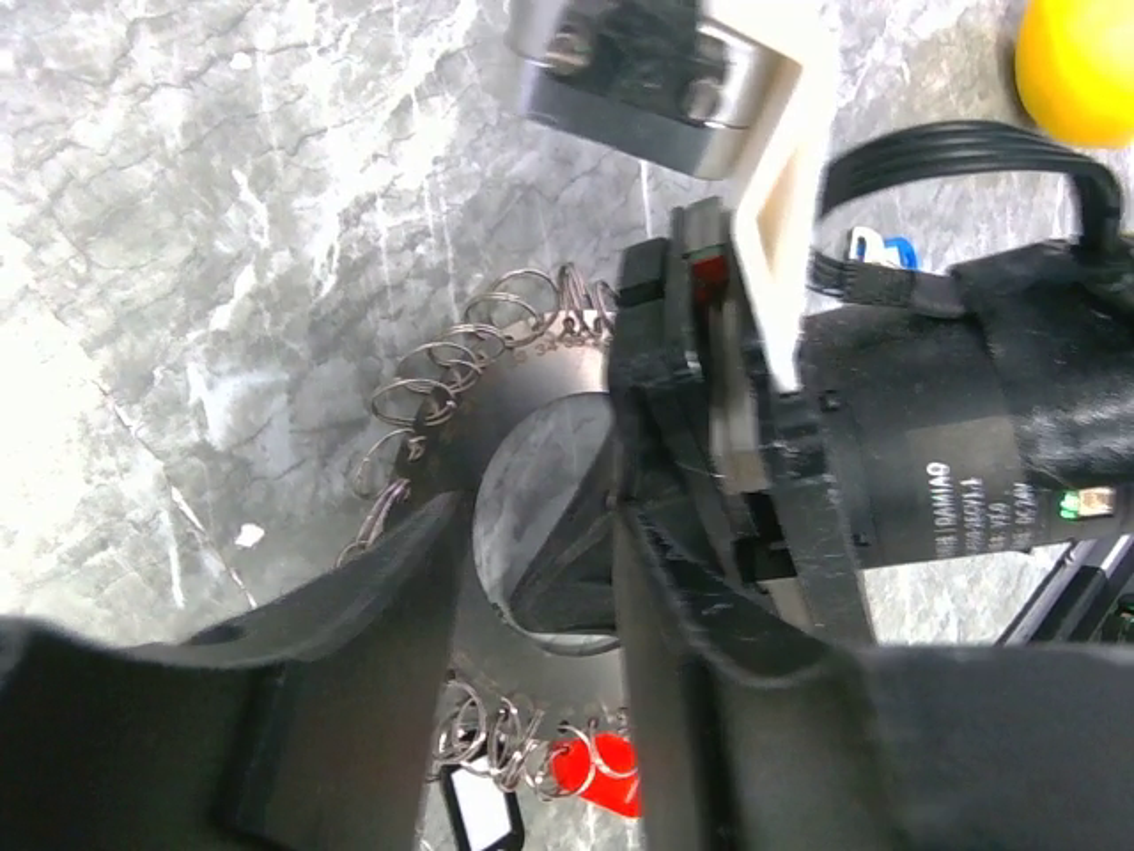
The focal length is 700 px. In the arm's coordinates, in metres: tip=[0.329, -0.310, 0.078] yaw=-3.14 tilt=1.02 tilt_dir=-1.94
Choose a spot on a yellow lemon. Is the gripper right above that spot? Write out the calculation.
Yellow lemon: pixel (1076, 43)
Spot straight below the gripper: (434, 496)
Error right in the image ~ 0.286 m
Error up in the image ~ 0.205 m
Image right, in the arm's axes = (cos(yaw), sin(yaw)) = (cos(-3.14), sin(-3.14)) = (-1.000, -0.002)
Image up, in the arm's axes = (-sin(yaw), cos(yaw)) = (0.002, -1.000)
Move = error right * image right + error up * image up = 0.286 * (-1.000, -0.002) + 0.205 * (0.002, -1.000) = (-0.286, -0.206) m
Target = tip + move = (0.329, -0.310) + (-0.286, -0.206) = (0.043, -0.516) m
Length of the move = sqrt((-0.286)**2 + (-0.206)**2) = 0.352 m
Lined up (within 0.02 m)? 0.352 >= 0.02, so no
